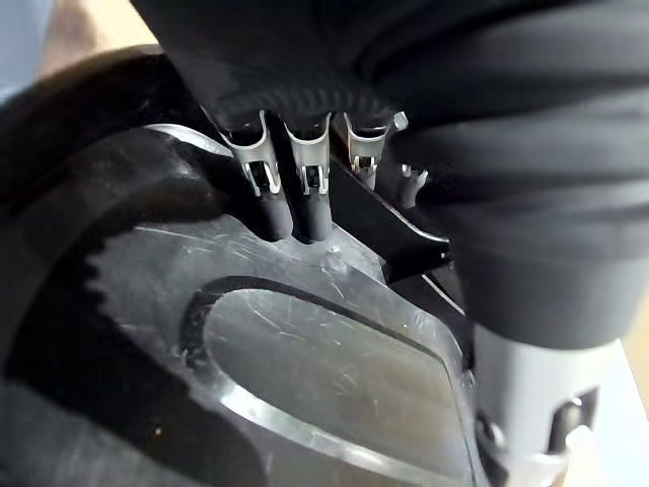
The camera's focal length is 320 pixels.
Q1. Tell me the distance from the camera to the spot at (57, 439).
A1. 8.6 cm

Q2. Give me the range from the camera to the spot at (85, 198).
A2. 11.1 cm

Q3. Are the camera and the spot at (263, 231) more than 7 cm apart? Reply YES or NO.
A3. YES

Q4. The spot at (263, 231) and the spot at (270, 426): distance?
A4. 8.4 cm

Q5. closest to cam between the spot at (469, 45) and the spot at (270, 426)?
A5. The spot at (469, 45)

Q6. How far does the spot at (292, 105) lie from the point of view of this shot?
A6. 8.0 cm

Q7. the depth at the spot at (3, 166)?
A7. 8.7 cm

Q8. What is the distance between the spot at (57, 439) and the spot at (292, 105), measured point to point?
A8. 10.9 cm

